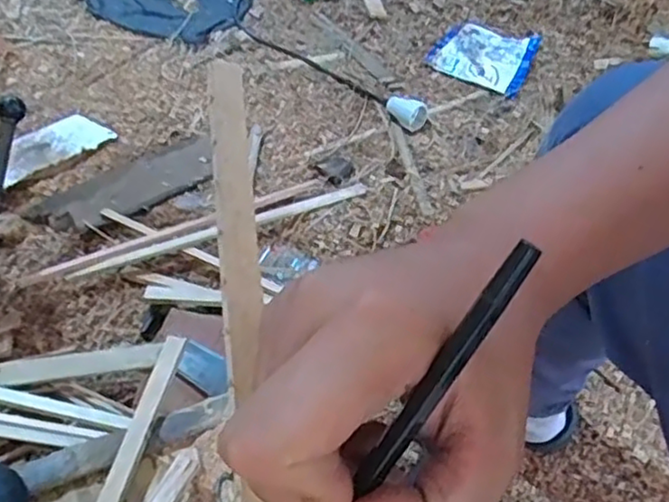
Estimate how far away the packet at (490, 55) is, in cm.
122.0
